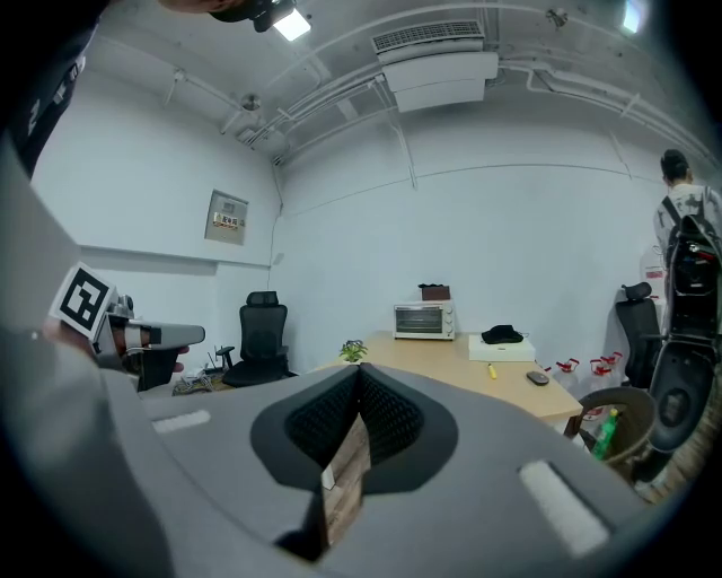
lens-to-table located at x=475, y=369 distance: 0.60 metres
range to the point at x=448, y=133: 1.25 metres
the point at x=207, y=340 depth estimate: 1.35 metres
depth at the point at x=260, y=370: 1.25 metres
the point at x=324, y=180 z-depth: 1.83 metres
